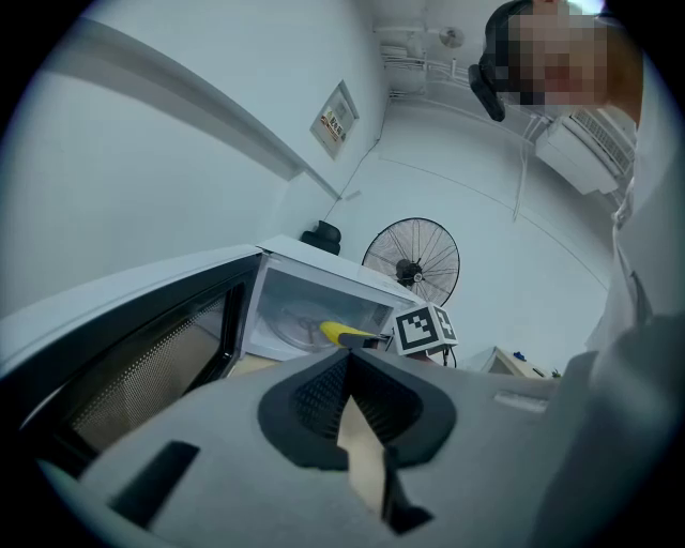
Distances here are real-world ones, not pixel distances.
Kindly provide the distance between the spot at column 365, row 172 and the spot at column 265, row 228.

123.9 centimeters

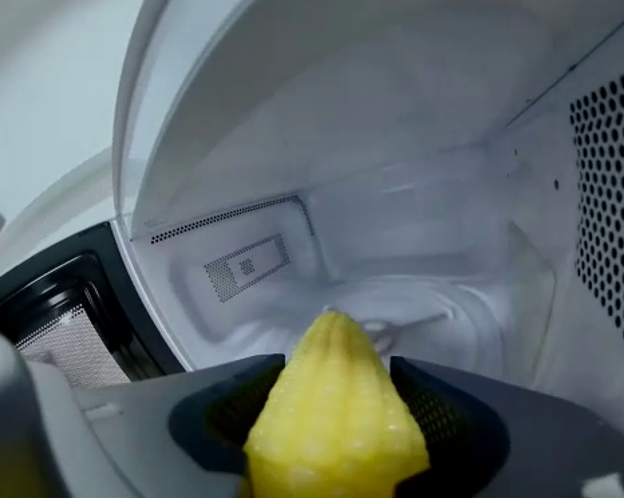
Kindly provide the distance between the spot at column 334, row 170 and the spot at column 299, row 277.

18.9 centimeters

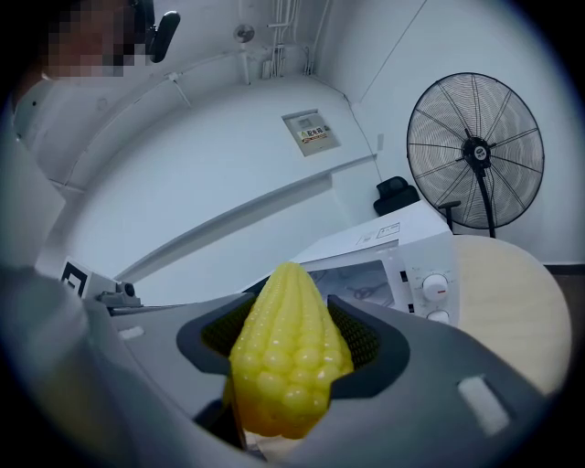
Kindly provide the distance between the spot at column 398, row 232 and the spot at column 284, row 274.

22.5 centimeters

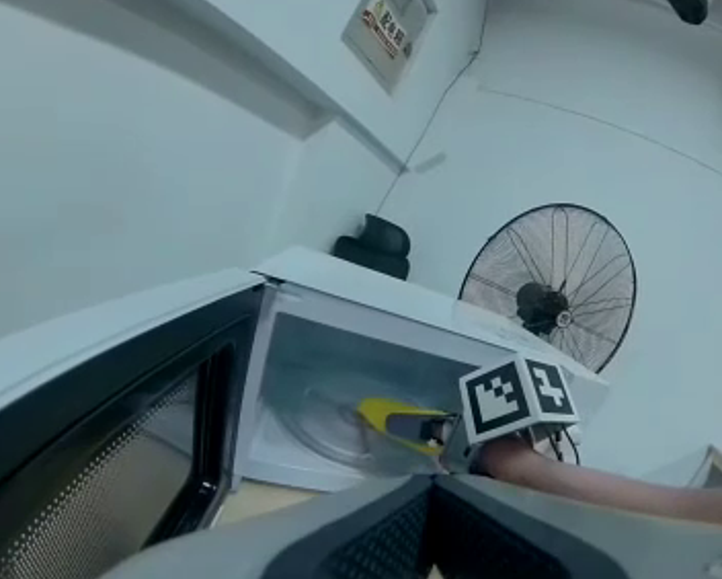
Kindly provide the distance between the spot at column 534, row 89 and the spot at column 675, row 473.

235.1 centimeters

